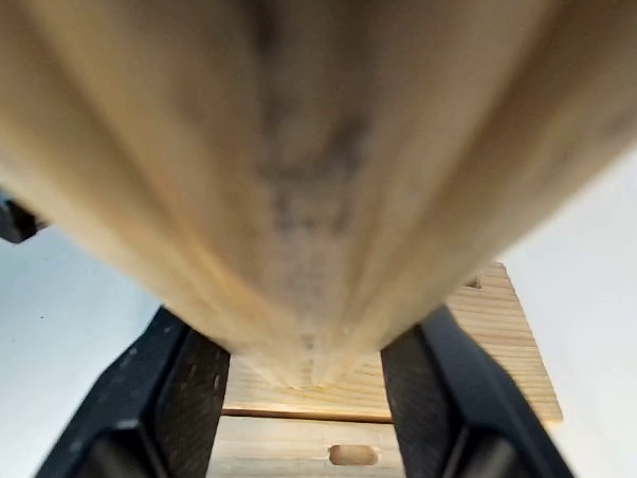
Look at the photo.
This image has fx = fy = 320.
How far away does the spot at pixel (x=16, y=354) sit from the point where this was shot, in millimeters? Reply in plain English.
Somewhere near 189 millimeters.
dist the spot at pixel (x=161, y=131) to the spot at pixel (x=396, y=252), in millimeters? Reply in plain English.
roughly 41 millimeters
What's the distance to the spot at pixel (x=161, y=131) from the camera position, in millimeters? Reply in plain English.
The spot at pixel (x=161, y=131) sits about 46 millimeters away.
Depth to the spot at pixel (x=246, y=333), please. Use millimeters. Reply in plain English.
Its depth is about 69 millimeters.
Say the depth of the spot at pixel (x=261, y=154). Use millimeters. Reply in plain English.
The camera is 47 millimeters from the spot at pixel (x=261, y=154).
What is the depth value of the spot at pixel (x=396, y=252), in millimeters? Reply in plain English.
Roughly 57 millimeters.
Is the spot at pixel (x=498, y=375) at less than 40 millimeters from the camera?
no
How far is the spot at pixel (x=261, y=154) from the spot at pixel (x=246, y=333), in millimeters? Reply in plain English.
Roughly 40 millimeters.
